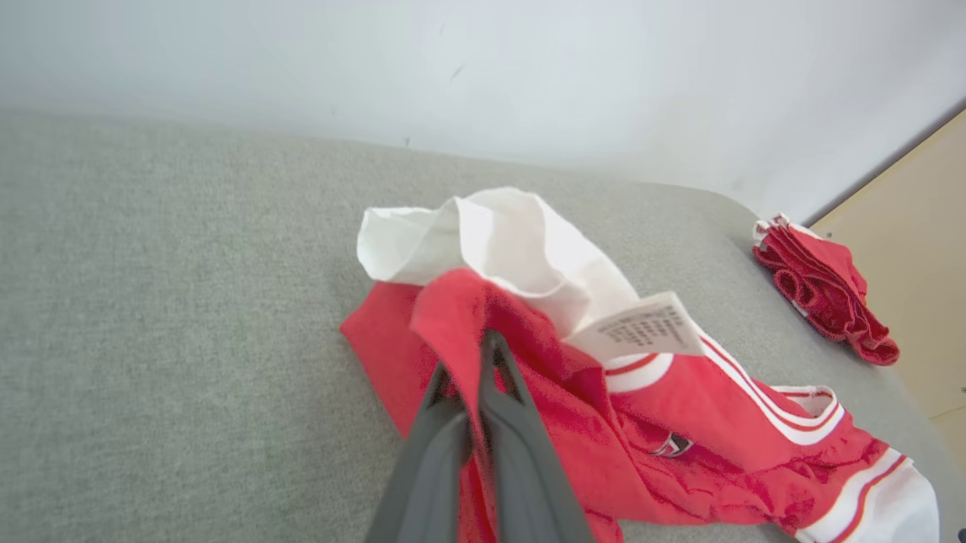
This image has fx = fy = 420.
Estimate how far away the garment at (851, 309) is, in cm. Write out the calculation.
Actual size ≈ 17.7 cm
Endpoints: (767, 221), (897, 358)
Size in the image = sqrt((897 - 767)^2 + (358 - 221)^2) = 189 px
Distance = focal length * actual size / size in the image = 420 * 17.7 / 189 = 39.3 cm
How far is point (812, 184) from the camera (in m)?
1.00
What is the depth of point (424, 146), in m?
0.51
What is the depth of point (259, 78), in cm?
37.3
